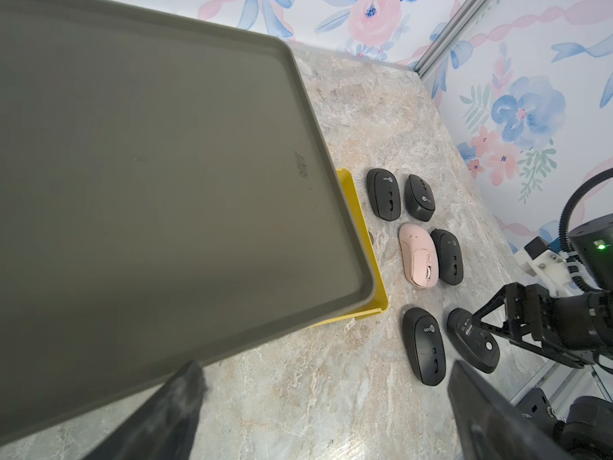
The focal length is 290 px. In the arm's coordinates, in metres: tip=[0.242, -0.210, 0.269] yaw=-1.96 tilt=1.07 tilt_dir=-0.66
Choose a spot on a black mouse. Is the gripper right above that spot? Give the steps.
Black mouse: pixel (420, 324)
Where the gripper would land: (280, 377)
Error right in the picture ≈ 0.262 m
Error up in the picture ≈ 0.072 m
Picture right, in the arm's axes = (cos(yaw), sin(yaw)) = (cos(-1.96), sin(-1.96)) = (-0.379, -0.925)
Picture up, in the arm's axes = (-sin(yaw), cos(yaw)) = (0.925, -0.379)
Move = error right × picture right + error up × picture up = 0.262 × (-0.379, -0.925) + 0.072 × (0.925, -0.379) = (-0.033, -0.270) m
New position = tip + move = (0.242, -0.210) + (-0.033, -0.270) = (0.209, -0.480) m
Distance to move = √((-0.033)² + (-0.270)²) = 0.272 m
Lined up (within 0.02 m)? 0.272 ≥ 0.02, so no
